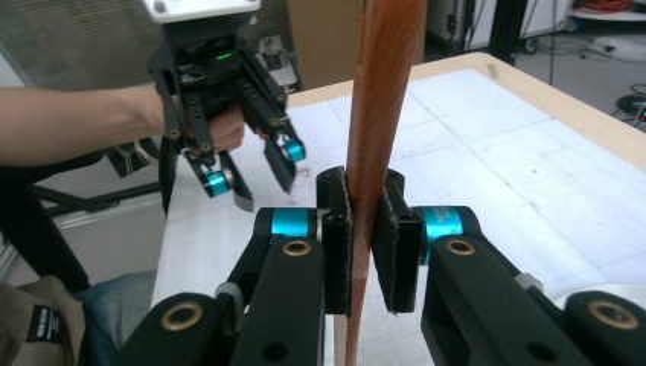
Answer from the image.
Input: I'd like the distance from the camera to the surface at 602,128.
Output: 1.4 feet from the camera.
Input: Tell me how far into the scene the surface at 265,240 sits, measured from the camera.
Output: Estimated at 0.3 feet.
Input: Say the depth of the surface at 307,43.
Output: About 5.9 feet.
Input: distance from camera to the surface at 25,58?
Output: Somewhere near 7.1 feet.
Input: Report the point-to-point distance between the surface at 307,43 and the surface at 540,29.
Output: I'd say 4.9 feet.
